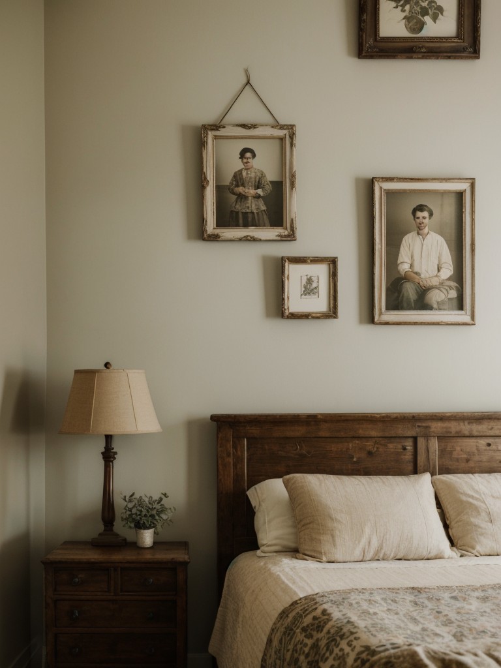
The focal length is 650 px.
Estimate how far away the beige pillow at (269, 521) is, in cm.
254.3
